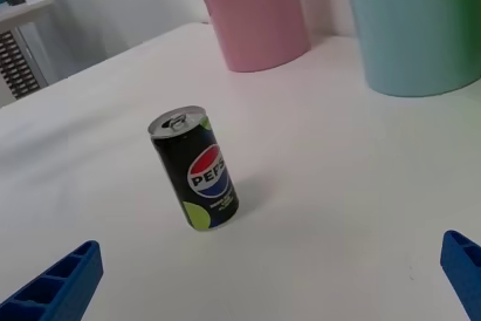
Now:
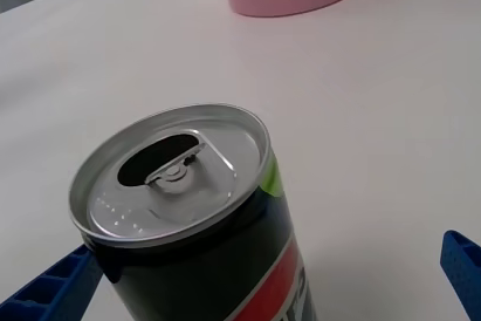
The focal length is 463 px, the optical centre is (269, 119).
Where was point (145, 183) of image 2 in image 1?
[169, 126]
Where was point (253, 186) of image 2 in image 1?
[198, 124]
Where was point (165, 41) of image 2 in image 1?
[186, 88]
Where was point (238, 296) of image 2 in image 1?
[195, 156]
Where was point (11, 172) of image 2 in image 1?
[101, 159]
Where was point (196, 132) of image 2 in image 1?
[185, 113]
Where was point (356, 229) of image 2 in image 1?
[263, 167]
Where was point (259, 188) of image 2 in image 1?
[200, 124]
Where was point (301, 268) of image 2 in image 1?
[220, 158]
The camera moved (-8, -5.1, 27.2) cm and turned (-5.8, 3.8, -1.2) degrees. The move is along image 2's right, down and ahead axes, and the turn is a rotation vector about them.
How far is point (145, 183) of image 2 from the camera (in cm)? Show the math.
Match in image 1: (169, 126)
Lens distortion: small
With the camera's turn undone = (169, 126) rotated by (5.8, -3.8, 1.2) degrees = (136, 76)
Parallax in y = 76 - 183 = -107 px
Pixels from centre = 76 - 119 = -43 px
Depth = (focal length * move down - pixels from centre * move ahead) / parallax = (463 * (-5.1) - (-43) * 27.2) / (-107) = (-2361.3 - (-1169.6)) / (-107) = -1191.7 / (-107) = 11.1 cm
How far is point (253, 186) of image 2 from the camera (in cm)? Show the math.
Match in image 1: (198, 124)
Lens distortion: small
With the camera's turn undone = (198, 124) rotated by (5.8, -3.8, 1.2) degrees = (166, 75)
Parallax in y = 75 - 186 = -111 px
Pixels from centre = 75 - 119 = -44 px
Depth = (focal length * move down - pixels from centre * move ahead) / parallax = (463 * (-5.1) - (-44) * 27.2) / (-111) = (-2361.3 - (-1196.8)) / (-111) = -1164.5 / (-111) = 10.5 cm
